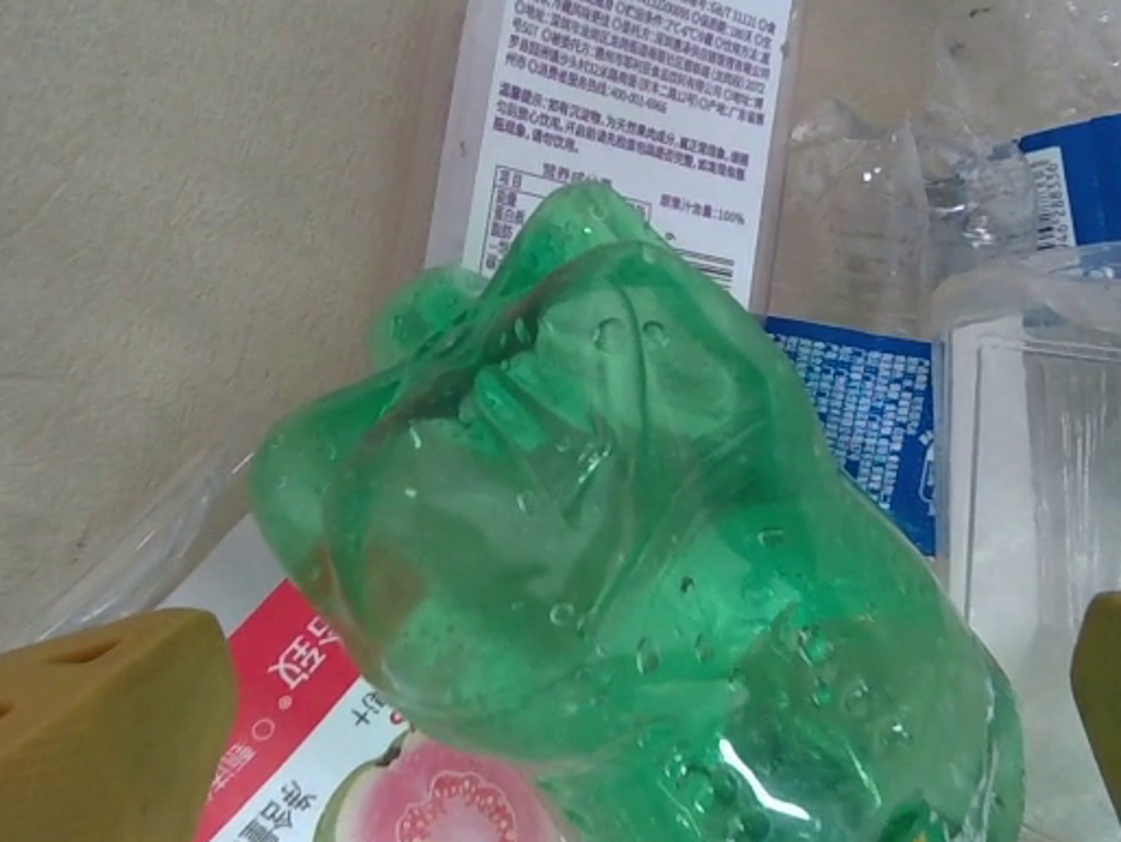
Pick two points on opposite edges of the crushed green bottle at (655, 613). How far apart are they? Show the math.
Real span: about 4.9 cm
Edge pixels: (473, 751), (840, 474)
Apparent span = sqrt((840 - 473)^2 + (751 - 474)^2) = 460 px
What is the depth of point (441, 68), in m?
0.170
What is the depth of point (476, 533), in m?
0.076
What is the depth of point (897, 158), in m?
0.164
